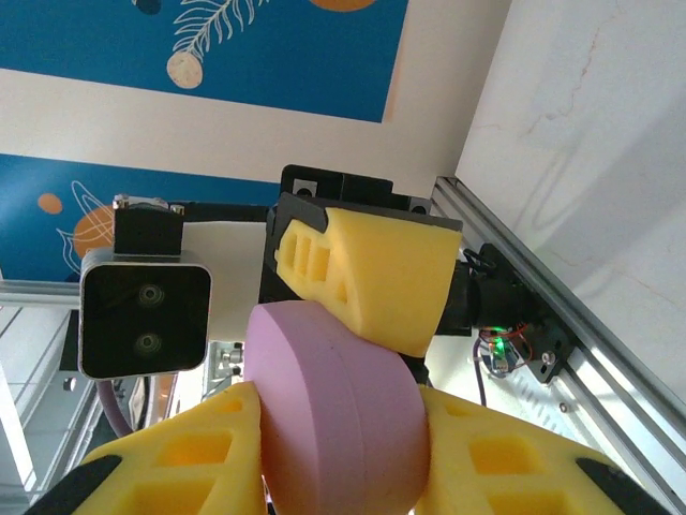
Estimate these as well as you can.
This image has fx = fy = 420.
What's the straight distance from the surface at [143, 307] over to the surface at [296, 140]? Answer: Best guess: 22.8 inches.
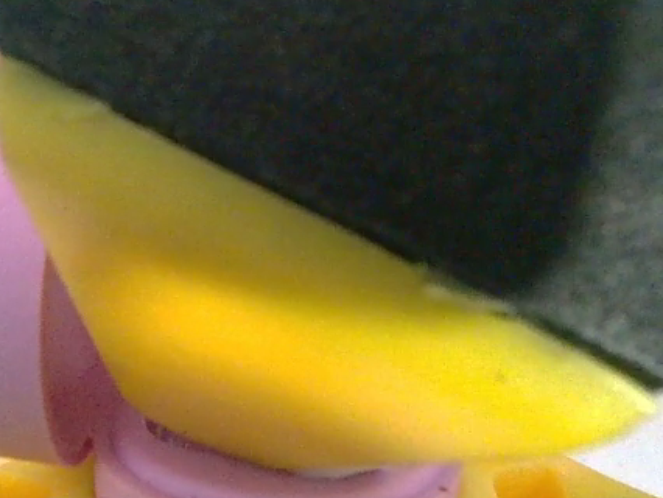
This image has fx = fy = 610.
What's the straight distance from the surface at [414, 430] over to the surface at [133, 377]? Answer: Best guess: 0.8 inches.
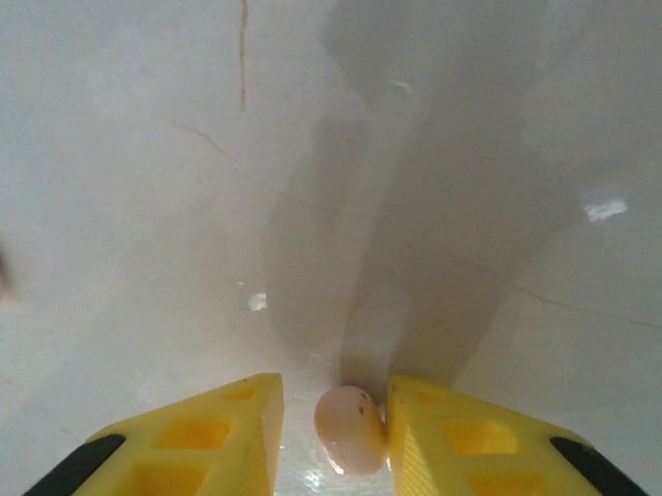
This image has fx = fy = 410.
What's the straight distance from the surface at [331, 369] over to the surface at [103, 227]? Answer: Best guess: 2.4 inches.
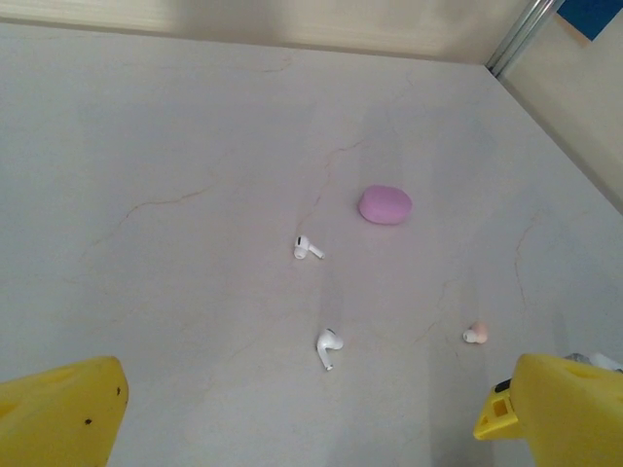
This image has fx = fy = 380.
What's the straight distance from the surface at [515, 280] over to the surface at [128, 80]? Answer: Best guess: 20.4 inches.
